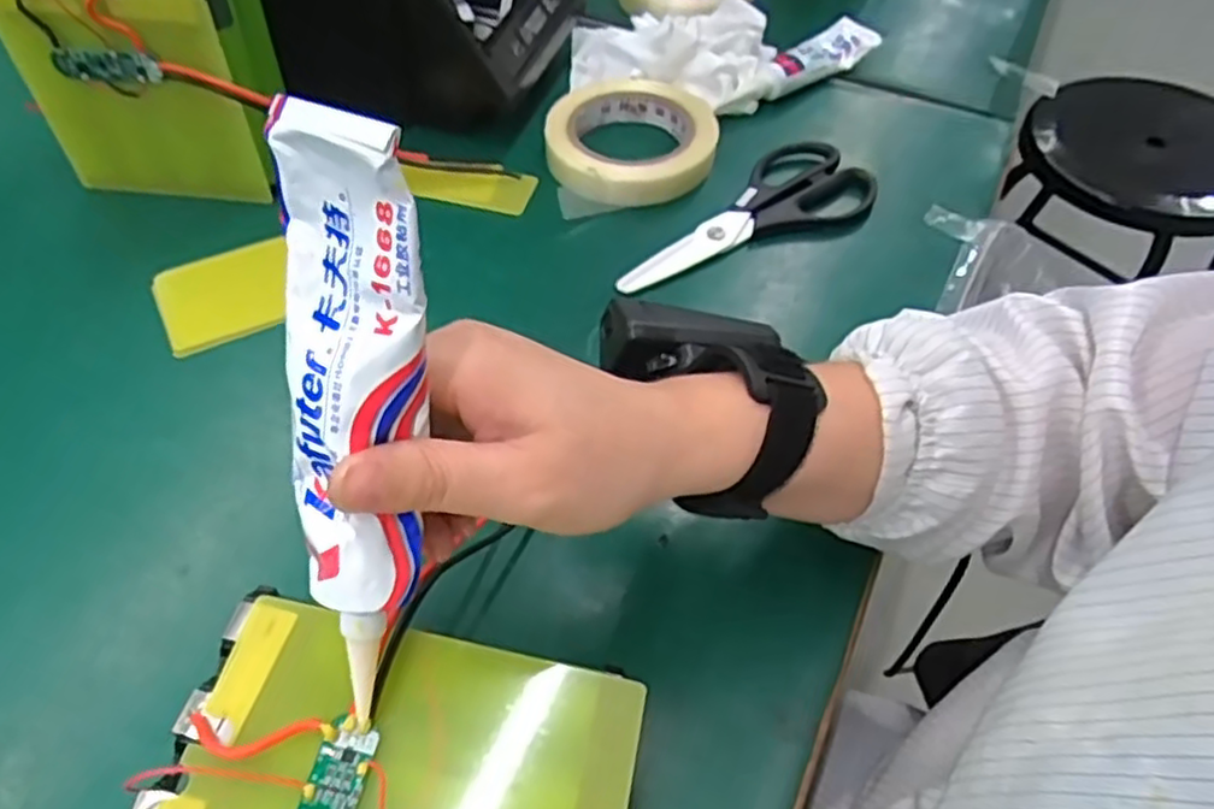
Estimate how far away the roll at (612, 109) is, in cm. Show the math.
Edges: (545, 143), (718, 143)
Actual size ≈ 11.7 cm
Size in pixels = 718 − 545 = 173 px
Focal length ≈ 810 px
Distance from the camera = focal length × actual size / size in pixels = 810 × 11.7 / 173 = 54.8 cm
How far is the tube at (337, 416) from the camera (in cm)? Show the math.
Edges: (318, 104), (364, 728)
Actual size ≈ 16.9 cm
Size in pixels = √((364 − 318)² + (728 − 104)²) = 626 px
Distance from the camera = focal length × actual size / size in pixels = 810 × 16.9 / 626 = 21.9 cm
